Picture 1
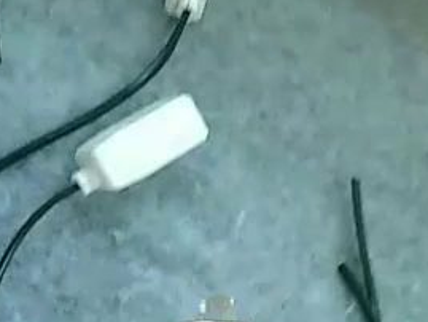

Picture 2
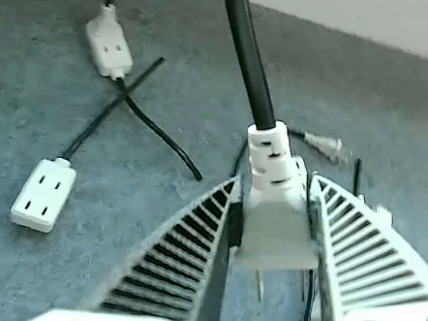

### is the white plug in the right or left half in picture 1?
left

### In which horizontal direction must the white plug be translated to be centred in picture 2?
right

